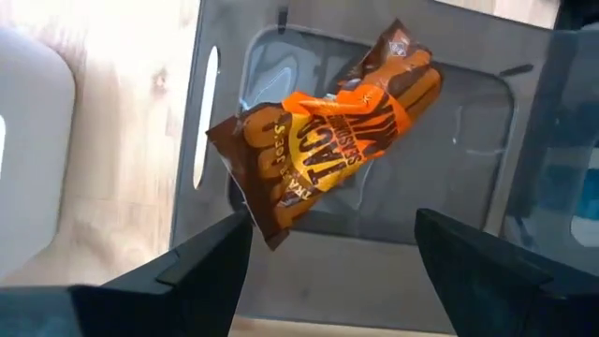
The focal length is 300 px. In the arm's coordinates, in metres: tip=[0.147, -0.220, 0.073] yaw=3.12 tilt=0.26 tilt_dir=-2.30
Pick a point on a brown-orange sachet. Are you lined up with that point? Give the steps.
Brown-orange sachet: at (327, 149)
Going straight down, the gripper lands at: (308, 197)
Offset right in the image ≈ 0.008 m
Offset up in the image ≈ 0.024 m
Image right, in the arm's axes = (cos(yaw), sin(yaw)) = (cos(3.12), sin(3.12)) = (-1.000, 0.022)
Image up, in the arm's axes = (-sin(yaw), cos(yaw)) = (-0.022, -1.000)
Move = offset right · image right + offset up · image up = 0.008 · (-1.000, 0.022) + 0.024 · (-0.022, -1.000) = (-0.009, -0.024) m
New position = tip + move = (0.147, -0.220) + (-0.009, -0.024) = (0.138, -0.244) m
Distance to move = √((-0.009)² + (-0.024)²) = 0.026 m
Lined up (within 0.02 m)? 0.026 ≥ 0.02, so no
